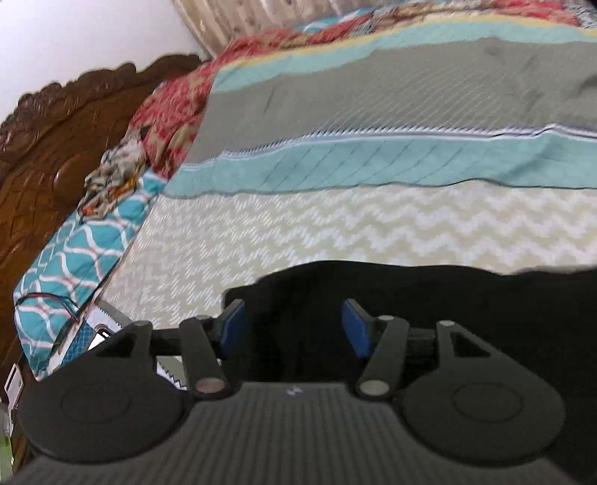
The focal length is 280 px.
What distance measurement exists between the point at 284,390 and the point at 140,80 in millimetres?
1168

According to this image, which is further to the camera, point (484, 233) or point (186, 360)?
point (484, 233)

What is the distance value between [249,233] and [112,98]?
0.879m

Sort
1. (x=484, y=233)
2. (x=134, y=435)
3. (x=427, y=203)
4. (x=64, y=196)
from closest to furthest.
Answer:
(x=134, y=435) < (x=484, y=233) < (x=427, y=203) < (x=64, y=196)

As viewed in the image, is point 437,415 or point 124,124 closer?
point 437,415

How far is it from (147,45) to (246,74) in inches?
29.77

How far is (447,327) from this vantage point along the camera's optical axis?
7.9cm

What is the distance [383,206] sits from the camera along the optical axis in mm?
287

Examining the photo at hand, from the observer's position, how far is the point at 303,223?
12.81 inches

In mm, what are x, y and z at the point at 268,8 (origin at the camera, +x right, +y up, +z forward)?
(-109, 1044, 925)

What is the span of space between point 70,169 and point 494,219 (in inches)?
40.43

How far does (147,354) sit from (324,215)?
0.896 ft

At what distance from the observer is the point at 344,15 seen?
2.740 feet

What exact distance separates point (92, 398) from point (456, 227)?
0.884 ft

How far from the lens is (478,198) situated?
0.233m

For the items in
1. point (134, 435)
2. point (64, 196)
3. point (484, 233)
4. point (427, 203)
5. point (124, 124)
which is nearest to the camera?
point (134, 435)

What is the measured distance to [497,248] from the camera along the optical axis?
0.617 ft

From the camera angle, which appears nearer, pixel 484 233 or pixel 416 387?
pixel 416 387

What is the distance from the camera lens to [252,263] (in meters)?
0.307

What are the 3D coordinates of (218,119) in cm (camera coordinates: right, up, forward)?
(-17.1, 27.9, 58.3)

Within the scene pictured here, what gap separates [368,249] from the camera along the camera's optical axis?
0.824 feet

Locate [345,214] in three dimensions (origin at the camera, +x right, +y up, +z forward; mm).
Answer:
(58, 29, 304)

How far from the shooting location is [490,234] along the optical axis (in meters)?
0.199
